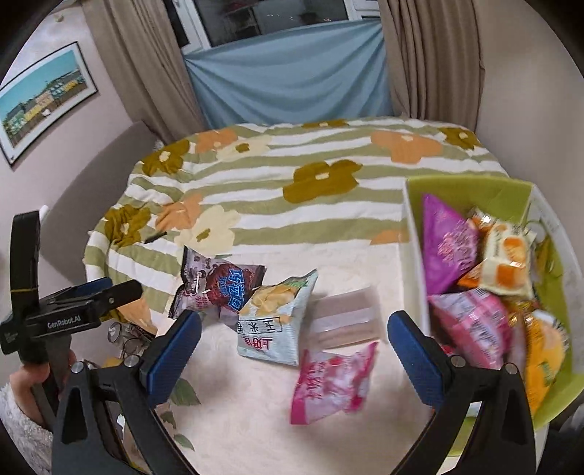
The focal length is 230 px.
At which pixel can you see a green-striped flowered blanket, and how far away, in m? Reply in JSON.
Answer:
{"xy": [292, 190], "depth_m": 0.744}

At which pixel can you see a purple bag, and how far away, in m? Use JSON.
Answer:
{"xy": [447, 245], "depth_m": 0.222}

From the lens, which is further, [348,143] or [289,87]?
[289,87]

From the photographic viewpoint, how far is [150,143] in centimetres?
122.9

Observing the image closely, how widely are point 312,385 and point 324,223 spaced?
46.6cm

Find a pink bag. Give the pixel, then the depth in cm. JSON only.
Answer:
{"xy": [475, 325], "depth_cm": 14.6}

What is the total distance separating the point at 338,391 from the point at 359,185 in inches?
24.02

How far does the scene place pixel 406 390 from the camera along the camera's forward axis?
195 mm

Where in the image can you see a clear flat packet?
[345, 322]

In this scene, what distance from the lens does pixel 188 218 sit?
2.798 feet

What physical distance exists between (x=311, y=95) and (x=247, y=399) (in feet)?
4.782

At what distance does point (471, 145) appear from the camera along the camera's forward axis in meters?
0.688

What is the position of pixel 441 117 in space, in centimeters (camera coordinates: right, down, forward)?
(90.0, -78.3, 96.8)

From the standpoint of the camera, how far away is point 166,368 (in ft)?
0.226

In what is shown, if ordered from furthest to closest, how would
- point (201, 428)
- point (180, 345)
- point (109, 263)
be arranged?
point (109, 263)
point (201, 428)
point (180, 345)

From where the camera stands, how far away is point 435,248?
0.230m

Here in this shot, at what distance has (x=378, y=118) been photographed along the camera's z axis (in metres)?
1.003

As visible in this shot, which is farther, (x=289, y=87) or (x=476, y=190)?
(x=289, y=87)

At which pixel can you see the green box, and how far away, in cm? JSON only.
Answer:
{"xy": [414, 234], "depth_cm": 20.0}

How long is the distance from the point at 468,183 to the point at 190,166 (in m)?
1.147

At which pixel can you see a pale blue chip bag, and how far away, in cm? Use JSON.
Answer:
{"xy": [274, 322], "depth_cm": 24.2}

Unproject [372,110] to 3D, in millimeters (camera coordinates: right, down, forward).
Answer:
(502, -858, 1157)

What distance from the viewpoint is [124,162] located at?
102.0 cm
